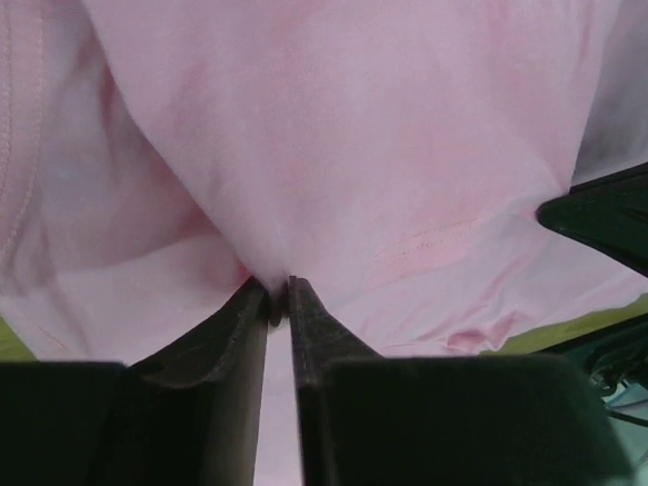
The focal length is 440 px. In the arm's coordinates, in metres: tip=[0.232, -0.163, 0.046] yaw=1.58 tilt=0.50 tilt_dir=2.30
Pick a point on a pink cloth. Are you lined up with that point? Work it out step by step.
Pink cloth: at (165, 130)
Where the gripper would land: (256, 248)
Error right in the image ~ -0.026 m
Error up in the image ~ 0.049 m
Image right, in the arm's axes = (cos(yaw), sin(yaw)) = (cos(1.58), sin(1.58)) = (-0.009, 1.000)
Image up, in the arm's axes = (-sin(yaw), cos(yaw)) = (-1.000, -0.009)
Move = error right * image right + error up * image up = -0.026 * (-0.009, 1.000) + 0.049 * (-1.000, -0.009) = (-0.049, -0.026) m
Goal = tip + move = (0.232, -0.163) + (-0.049, -0.026) = (0.183, -0.189) m
Distance to move = sqrt((-0.049)**2 + (-0.026)**2) = 0.055 m
Lined up (within 0.02 m)? 0.055 >= 0.02, so no
